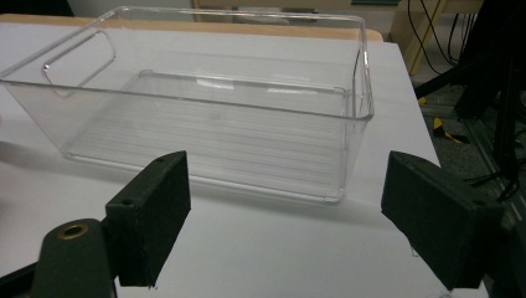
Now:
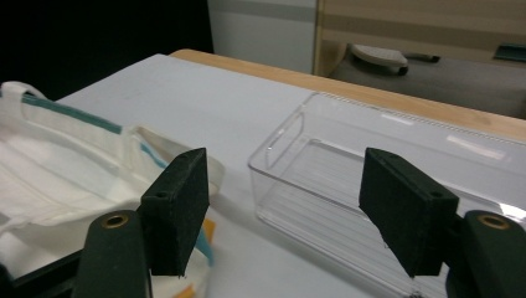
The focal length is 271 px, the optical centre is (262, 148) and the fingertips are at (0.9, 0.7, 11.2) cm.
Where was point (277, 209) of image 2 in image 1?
[96, 144]
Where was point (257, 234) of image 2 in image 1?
[62, 173]
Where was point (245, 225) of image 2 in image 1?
[46, 168]
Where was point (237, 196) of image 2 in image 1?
[40, 143]
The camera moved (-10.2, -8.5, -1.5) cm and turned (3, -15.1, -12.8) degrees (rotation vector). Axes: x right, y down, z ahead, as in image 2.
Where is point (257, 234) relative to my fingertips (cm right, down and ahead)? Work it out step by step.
Same point in image 1: (62, 173)
Lens distortion: small
Without the rotation = (62, 173) rotated by (-3, 15.1, 12.8) degrees = (154, 151)
Parallax in x = 154 - 257 = -103 px
Pixels from centre = 154 - 262 = -108 px
Depth = (focal length × move right - pixels from centre × move ahead) / parallax = (271 × (-10.2) - (-108) × (-1.5)) / (-103) = (-2764.2 - 162) / (-103) = -2926.2 / (-103) = 28.4 cm
Right of the camera = (x - centre x) × depth / focal length = (257 - 262) × 28.4 / 271 = -0.5 cm
Down from the camera = (y - centre y) × depth / focal length = (234 - 148) × 28.4 / 271 = 9.0 cm
Offset = (right, down, depth) - fingertips = (-0.5, 9.0, 28.4) - (0.9, 0.7, 11.2) = (-1.4, 8.3, 17.2) cm
Is that point where the fingertips would close? no
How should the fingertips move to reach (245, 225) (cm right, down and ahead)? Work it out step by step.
Same point in image 1: (46, 168)
Lens distortion: small
Without the rotation = (46, 168) rotated by (-3, 15.1, 12.8) degrees = (143, 144)
Parallax in x = 143 - 245 = -102 px
Pixels from centre = 143 - 262 = -119 px
Depth = (focal length × move right - pixels from centre × move ahead) / parallax = (271 × (-10.2) - (-119) × (-1.5)) / (-102) = (-2764.2 - 178.5) / (-102) = -2942.7 / (-102) = 28.8 cm
Right of the camera = (x - centre x) × depth / focal length = (245 - 262) × 28.8 / 271 = -1.8 cm
Down from the camera = (y - centre y) × depth / focal length = (225 - 148) × 28.8 / 271 = 8.2 cm
Offset = (right, down, depth) - fingertips = (-1.8, 8.2, 28.8) - (0.9, 0.7, 11.2) = (-2.7, 7.5, 17.6) cm
Is that point where the fingertips would close? no
